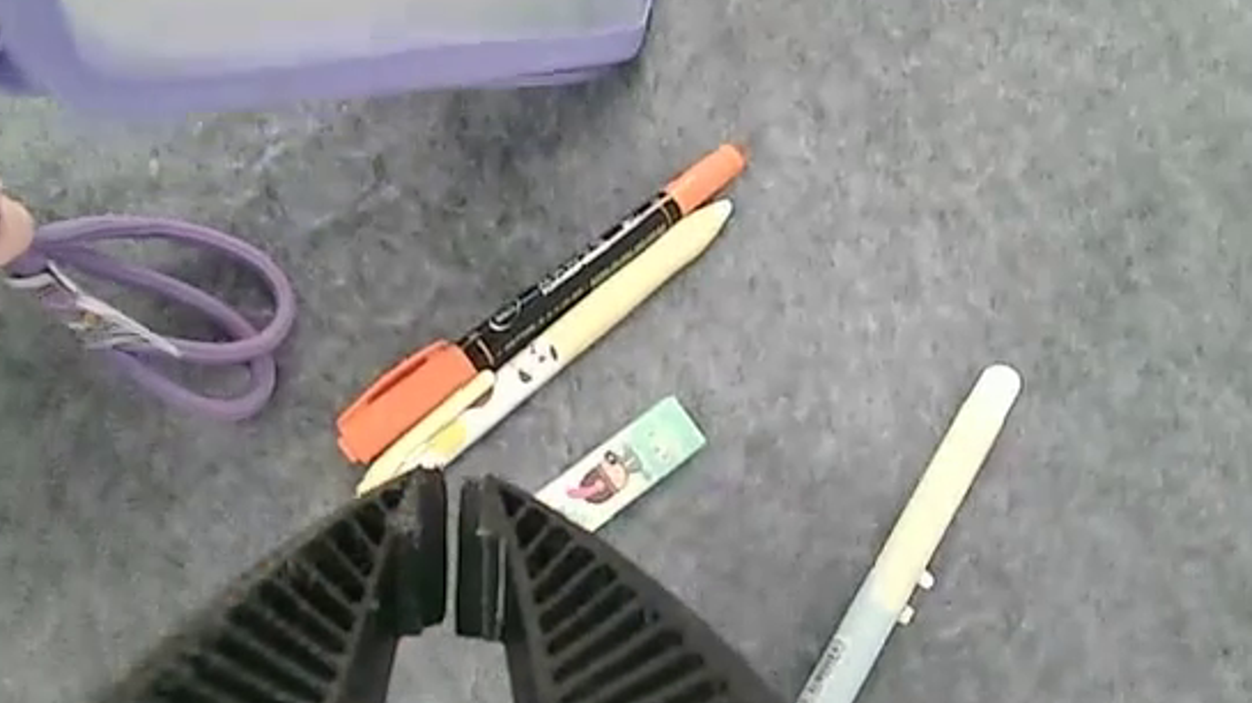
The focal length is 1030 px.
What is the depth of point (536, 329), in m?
0.28
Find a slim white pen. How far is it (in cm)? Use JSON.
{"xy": [901, 568], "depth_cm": 29.0}
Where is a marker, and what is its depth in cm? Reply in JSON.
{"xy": [412, 389], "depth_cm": 27.5}
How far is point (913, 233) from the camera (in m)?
0.32
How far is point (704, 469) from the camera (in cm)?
29.3
